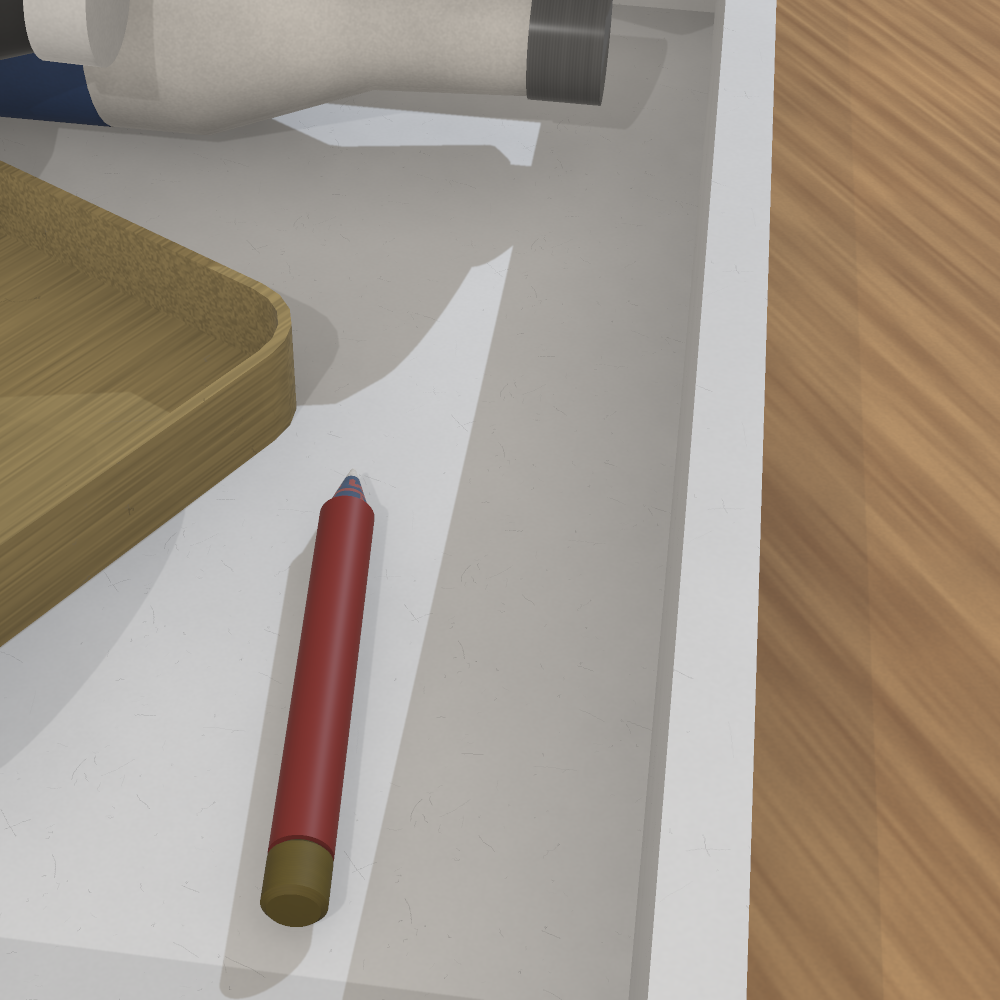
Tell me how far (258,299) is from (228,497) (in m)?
0.042

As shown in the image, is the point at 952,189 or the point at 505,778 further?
the point at 952,189

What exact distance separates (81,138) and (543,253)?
0.120 meters

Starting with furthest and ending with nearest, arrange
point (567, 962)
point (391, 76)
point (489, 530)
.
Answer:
1. point (391, 76)
2. point (489, 530)
3. point (567, 962)

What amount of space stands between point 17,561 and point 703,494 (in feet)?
0.421

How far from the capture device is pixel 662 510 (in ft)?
1.104

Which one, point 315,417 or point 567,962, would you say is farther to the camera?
point 315,417

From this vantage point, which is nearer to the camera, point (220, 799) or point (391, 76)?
point (220, 799)

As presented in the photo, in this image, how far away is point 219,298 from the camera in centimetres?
36.0

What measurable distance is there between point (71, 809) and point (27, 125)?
0.216m

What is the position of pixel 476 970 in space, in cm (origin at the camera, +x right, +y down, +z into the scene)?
(-0.3, 6.8, 25.9)

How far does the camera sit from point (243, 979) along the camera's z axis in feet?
0.844

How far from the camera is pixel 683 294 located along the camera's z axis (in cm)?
39.0

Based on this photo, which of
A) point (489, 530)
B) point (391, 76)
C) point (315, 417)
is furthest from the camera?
point (391, 76)

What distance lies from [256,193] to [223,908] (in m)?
0.201

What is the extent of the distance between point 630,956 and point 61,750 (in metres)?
0.097

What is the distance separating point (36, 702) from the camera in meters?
0.296

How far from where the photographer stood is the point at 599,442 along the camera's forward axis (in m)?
0.351

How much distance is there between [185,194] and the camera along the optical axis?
0.415 metres

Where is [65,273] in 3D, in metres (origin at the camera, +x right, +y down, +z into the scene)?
(-0.094, -0.049, 0.384)

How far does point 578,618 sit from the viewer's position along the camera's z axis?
314 mm

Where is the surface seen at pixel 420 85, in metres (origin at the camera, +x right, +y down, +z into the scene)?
(-0.018, -0.096, 0.414)

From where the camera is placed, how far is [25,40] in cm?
37.0
